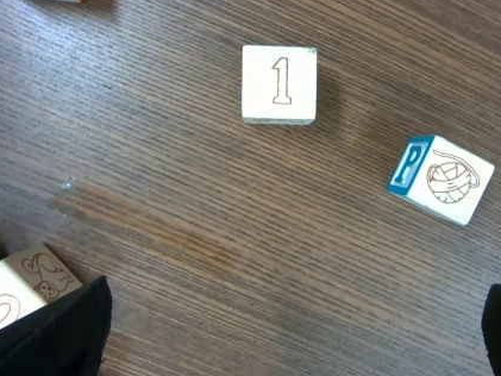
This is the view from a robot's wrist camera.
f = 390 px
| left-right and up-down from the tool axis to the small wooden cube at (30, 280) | Left 10.7 centimeters, down 3.6 centimeters. |
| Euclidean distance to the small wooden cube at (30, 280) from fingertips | 12.3 centimeters. |
